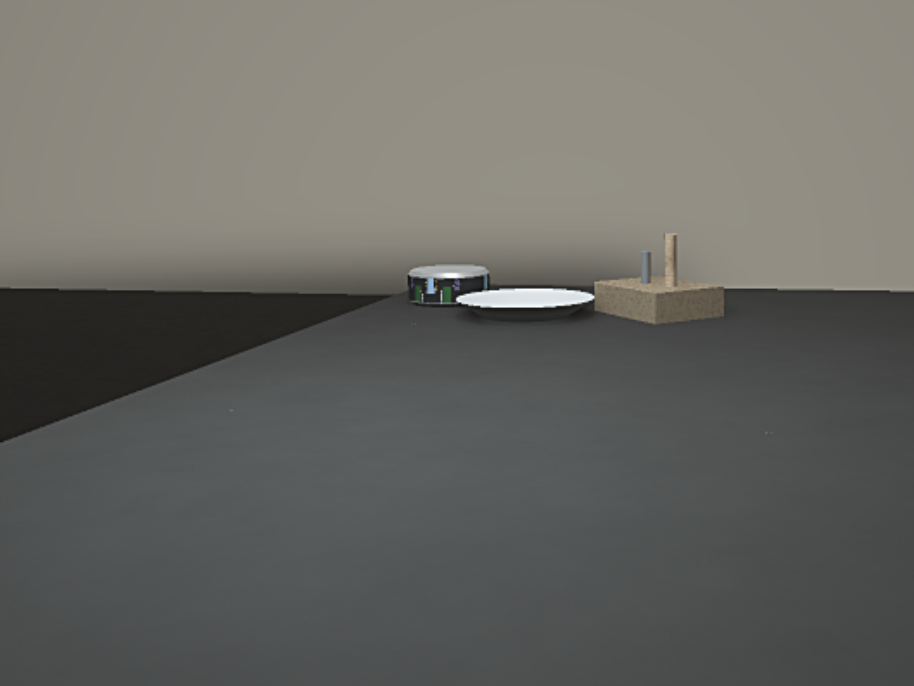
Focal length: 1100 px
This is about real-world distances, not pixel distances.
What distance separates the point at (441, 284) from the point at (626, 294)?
198 mm
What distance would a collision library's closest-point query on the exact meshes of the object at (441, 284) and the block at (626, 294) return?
124 mm
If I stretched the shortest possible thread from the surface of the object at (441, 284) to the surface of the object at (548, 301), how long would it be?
19 mm
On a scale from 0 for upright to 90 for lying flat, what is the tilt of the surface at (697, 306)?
0 deg
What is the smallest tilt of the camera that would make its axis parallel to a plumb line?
80 deg
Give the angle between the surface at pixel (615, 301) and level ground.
90 deg
